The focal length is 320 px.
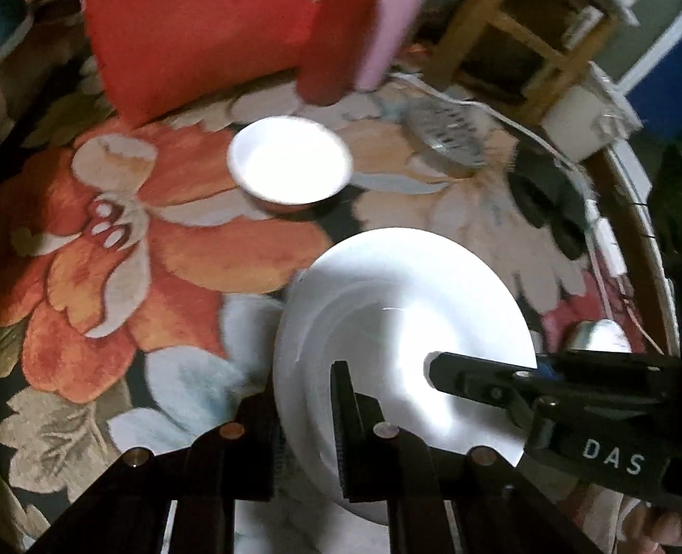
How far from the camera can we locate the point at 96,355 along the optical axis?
199 millimetres

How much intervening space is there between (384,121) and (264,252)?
27.4cm

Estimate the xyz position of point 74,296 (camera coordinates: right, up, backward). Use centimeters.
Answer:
(-23.1, -1.4, -20.6)

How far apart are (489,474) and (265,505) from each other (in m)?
0.219

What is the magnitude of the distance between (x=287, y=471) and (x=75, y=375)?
19.5 cm

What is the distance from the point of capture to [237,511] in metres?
0.192

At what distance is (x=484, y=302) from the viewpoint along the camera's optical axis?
135 millimetres

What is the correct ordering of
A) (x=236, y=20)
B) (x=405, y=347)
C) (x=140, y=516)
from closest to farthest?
(x=140, y=516) → (x=405, y=347) → (x=236, y=20)

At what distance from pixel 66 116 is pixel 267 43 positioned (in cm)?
28.0

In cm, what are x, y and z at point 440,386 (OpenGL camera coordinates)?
(4.7, -5.0, -13.8)

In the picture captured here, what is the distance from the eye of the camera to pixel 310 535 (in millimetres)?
201

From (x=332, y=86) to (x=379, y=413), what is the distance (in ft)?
1.299

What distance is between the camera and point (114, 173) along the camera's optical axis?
259 millimetres

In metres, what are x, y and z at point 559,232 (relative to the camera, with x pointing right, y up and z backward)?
(0.372, 0.078, -0.445)

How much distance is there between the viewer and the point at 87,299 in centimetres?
21.0

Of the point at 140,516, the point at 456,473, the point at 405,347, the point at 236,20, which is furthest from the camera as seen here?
the point at 236,20

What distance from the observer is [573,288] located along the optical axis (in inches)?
17.14

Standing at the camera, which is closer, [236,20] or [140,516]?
[140,516]

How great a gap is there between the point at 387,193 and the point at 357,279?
25.4 centimetres

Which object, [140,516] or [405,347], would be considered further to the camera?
[405,347]

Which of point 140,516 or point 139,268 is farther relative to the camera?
point 139,268

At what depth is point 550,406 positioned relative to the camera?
0.073 meters

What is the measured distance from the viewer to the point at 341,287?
4.85 inches
